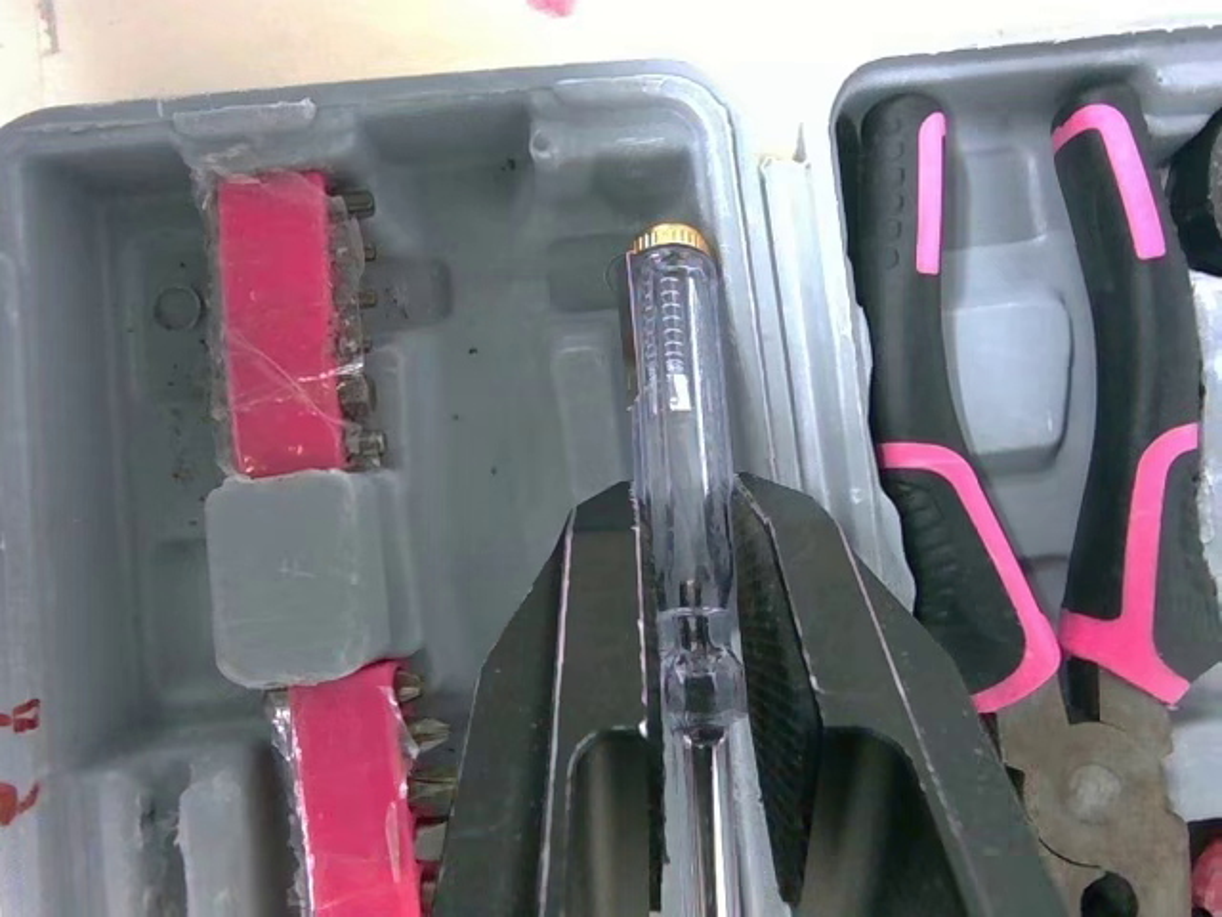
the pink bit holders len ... 4.6 cm
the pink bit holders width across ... 1.7 cm
